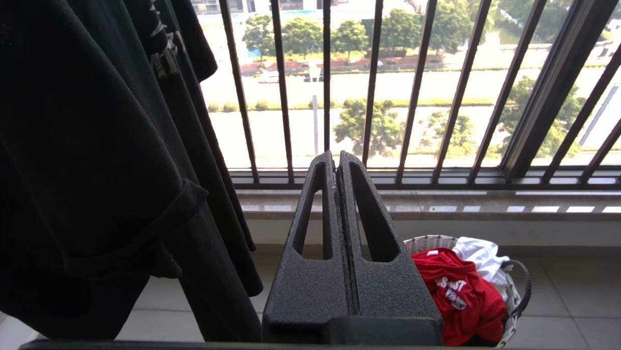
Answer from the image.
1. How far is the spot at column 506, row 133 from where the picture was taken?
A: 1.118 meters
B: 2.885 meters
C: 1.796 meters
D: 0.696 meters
A: 1.118 meters
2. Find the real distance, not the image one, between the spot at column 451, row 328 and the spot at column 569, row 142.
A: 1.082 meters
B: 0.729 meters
B: 0.729 meters
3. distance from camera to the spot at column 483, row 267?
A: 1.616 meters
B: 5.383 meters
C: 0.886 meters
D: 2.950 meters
C: 0.886 meters
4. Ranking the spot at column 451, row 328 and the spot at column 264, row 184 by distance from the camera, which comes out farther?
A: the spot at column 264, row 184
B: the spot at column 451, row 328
A: the spot at column 264, row 184
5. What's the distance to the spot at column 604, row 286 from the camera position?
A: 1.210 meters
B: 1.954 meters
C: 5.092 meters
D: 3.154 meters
A: 1.210 meters
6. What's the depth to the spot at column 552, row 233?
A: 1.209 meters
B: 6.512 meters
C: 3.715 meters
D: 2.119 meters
A: 1.209 meters
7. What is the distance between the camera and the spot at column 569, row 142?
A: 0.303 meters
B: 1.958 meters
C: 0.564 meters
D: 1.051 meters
D: 1.051 meters
